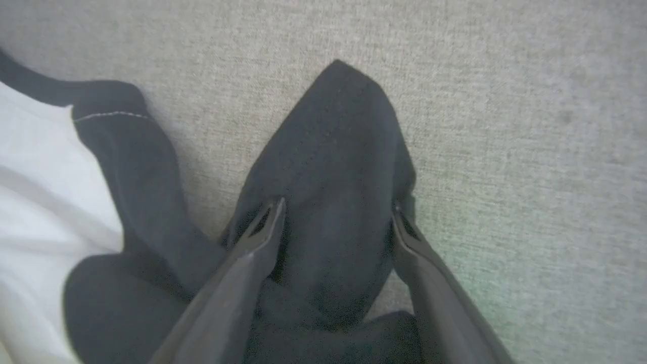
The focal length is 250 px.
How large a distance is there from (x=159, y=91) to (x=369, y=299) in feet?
0.42

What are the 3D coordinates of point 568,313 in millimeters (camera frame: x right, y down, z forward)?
(87, 47, 84)

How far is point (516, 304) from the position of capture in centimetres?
8.7

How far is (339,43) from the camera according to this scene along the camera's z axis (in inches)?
4.08

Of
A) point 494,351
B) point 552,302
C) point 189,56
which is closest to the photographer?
point 494,351

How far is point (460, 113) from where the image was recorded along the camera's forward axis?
94 millimetres

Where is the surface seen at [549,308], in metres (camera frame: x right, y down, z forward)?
(0.080, 0.046, 0.085)

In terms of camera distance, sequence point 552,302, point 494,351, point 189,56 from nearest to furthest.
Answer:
point 494,351 → point 552,302 → point 189,56

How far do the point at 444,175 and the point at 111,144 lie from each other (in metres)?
0.13

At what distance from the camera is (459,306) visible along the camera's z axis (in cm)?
6.1

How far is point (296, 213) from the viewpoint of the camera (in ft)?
0.34

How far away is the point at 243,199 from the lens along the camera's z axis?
10.2 centimetres

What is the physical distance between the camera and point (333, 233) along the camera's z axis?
0.316ft

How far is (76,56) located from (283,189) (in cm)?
13.2

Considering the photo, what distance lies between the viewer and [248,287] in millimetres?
72

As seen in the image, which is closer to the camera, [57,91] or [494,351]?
[494,351]

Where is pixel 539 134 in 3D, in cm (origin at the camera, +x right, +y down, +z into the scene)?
(7.9, -1.6, 8.9)

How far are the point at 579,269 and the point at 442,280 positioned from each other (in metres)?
0.06

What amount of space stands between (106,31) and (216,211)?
0.365 ft

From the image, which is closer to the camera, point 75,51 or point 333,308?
point 333,308

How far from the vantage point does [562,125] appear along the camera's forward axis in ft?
0.29

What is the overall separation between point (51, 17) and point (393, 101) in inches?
7.56

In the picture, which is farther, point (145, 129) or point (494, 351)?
point (145, 129)
